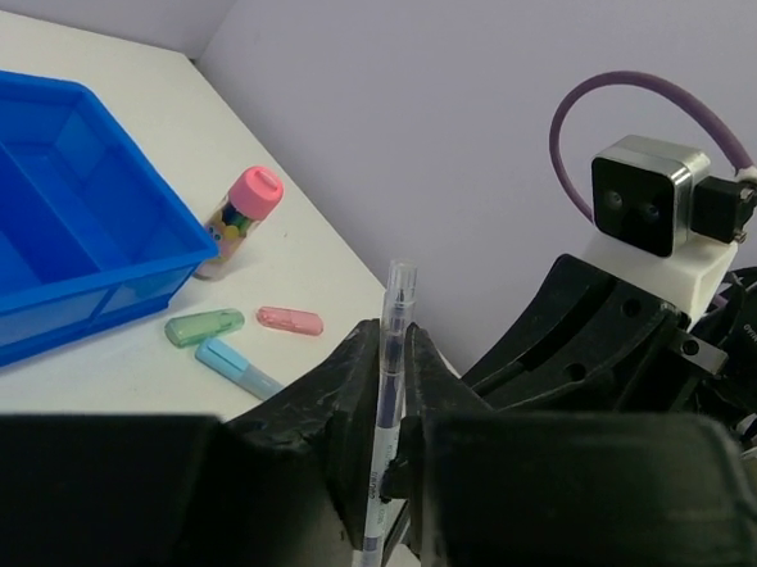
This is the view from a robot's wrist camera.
gripper tip distance to the pen @ [398, 307] (m) = 0.012
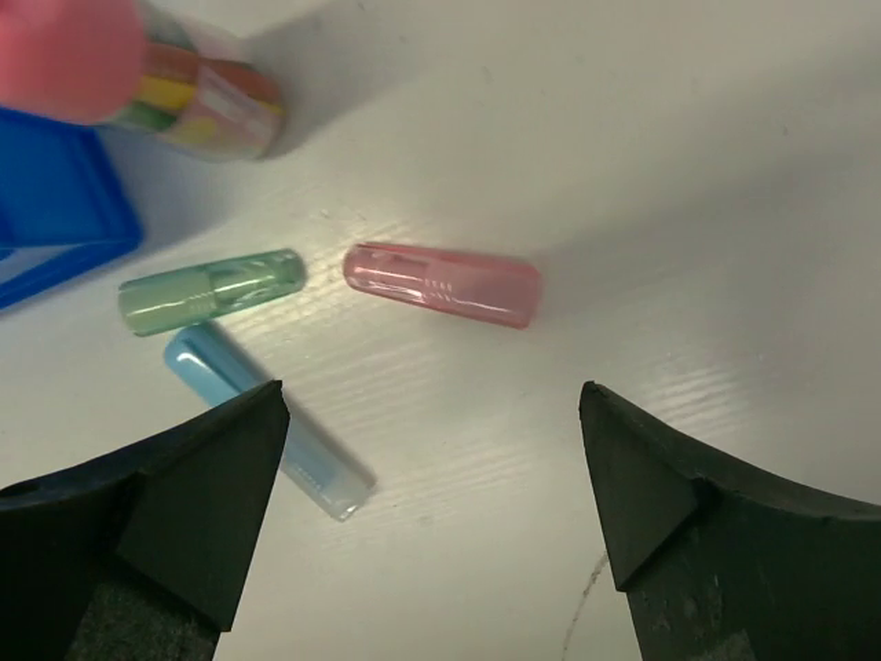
gripper tip distance to the pink marker (m) = 0.088
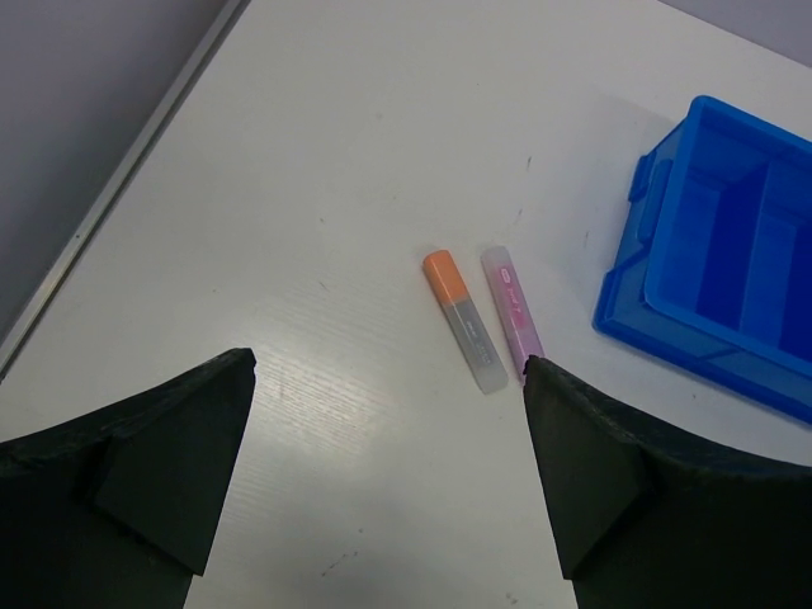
gripper tip distance to the orange marker (m) = 0.245
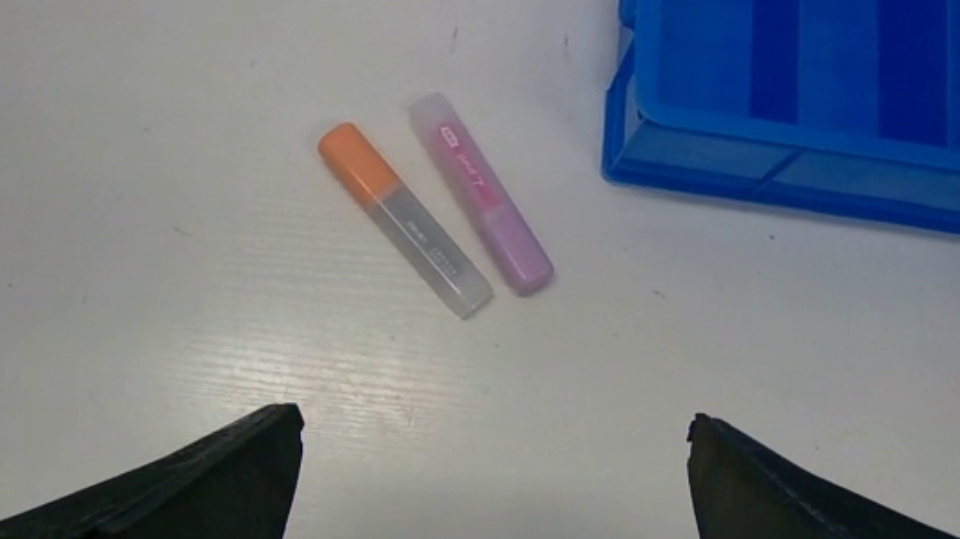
gripper tip distance to the tray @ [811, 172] (m) = 0.290
